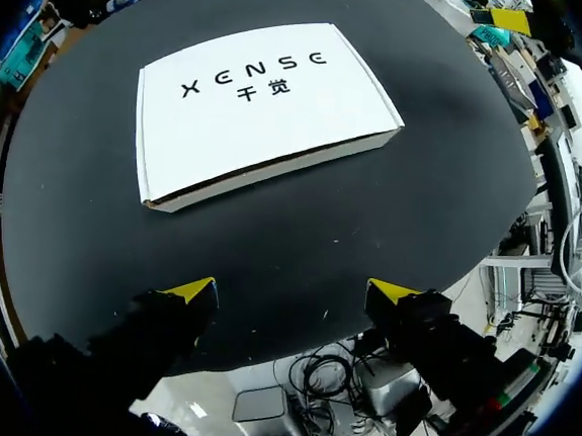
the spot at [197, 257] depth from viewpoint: 15.1cm
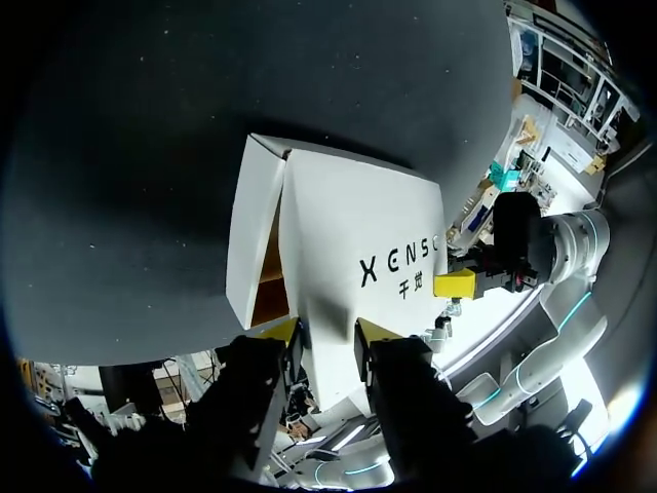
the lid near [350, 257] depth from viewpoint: 10.9cm
